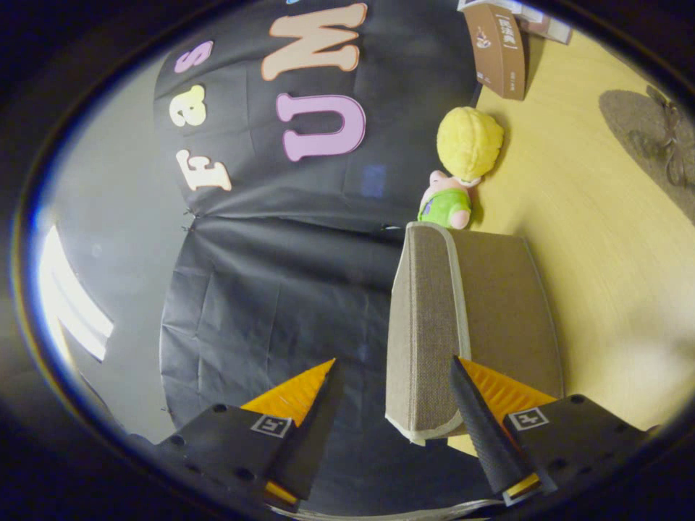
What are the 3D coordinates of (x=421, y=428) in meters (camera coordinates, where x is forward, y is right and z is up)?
(0.135, 0.049, -0.151)

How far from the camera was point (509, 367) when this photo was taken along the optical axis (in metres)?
0.17

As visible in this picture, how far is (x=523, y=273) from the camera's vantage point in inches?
9.50

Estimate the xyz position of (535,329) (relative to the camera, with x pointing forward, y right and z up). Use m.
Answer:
(0.194, 0.206, -0.090)

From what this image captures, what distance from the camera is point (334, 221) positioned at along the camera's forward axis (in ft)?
3.27

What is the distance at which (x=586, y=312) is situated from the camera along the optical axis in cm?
14.8

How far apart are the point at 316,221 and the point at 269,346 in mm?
621

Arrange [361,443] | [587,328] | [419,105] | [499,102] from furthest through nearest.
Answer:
1. [361,443]
2. [419,105]
3. [499,102]
4. [587,328]

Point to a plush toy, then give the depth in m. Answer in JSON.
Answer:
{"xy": [460, 170], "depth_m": 0.376}

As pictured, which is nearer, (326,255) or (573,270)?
(573,270)

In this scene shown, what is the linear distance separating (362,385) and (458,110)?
0.95 metres

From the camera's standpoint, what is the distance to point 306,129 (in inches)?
27.53

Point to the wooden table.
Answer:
(601, 239)

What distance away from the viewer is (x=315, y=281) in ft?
3.07

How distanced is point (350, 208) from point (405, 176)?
28.0 centimetres

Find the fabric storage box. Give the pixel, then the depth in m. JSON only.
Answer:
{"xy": [464, 325], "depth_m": 0.188}

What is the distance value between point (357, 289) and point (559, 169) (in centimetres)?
79.2

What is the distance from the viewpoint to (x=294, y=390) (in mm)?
103

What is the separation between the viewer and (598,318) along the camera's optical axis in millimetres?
126

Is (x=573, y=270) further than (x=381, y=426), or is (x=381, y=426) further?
(x=381, y=426)
